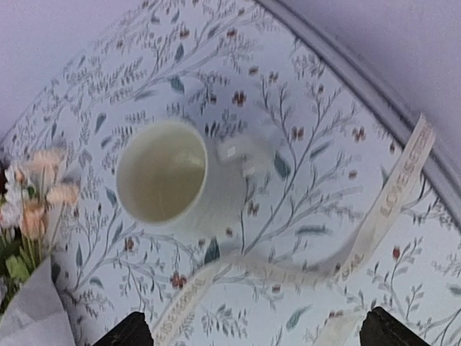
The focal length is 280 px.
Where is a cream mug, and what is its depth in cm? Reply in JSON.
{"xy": [181, 178], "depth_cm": 28.9}
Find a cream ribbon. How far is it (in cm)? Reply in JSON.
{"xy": [361, 246], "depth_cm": 24.0}
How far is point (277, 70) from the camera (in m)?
0.303
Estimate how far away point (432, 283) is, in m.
0.215
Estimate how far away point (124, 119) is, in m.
0.344
